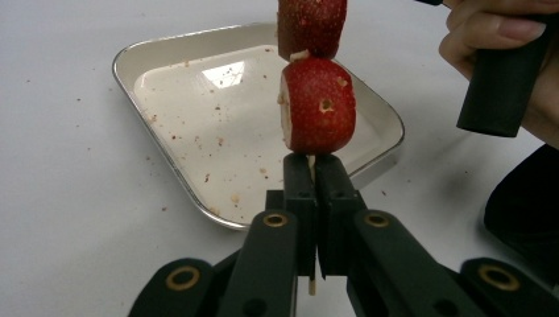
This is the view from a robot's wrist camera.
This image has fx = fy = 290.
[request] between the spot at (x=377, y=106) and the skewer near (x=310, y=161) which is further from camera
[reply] The spot at (x=377, y=106)
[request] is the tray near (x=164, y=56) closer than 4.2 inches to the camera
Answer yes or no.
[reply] No
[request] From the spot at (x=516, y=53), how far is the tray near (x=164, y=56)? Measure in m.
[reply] 0.197 meters
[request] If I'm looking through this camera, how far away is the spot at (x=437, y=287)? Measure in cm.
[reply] 4.9 centimeters
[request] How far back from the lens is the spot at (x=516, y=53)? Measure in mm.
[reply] 118 millimeters
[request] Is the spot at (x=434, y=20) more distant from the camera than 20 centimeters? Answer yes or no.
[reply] Yes
